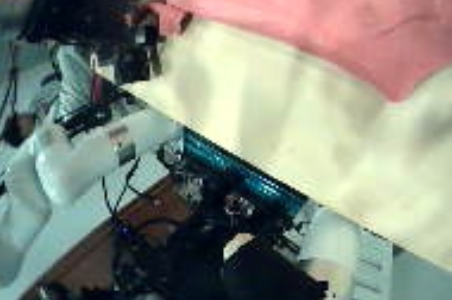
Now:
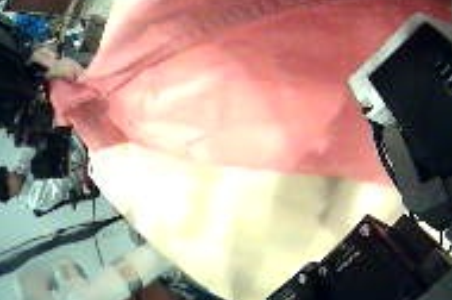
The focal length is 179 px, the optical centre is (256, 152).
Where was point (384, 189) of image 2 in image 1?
out of view
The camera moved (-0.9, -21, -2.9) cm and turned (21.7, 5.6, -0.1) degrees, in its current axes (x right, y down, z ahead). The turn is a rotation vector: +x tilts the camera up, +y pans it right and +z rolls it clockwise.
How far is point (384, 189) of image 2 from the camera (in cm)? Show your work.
Same point in image 1: out of view, so can't triangulate
Estimated depth ~ 17.9 cm
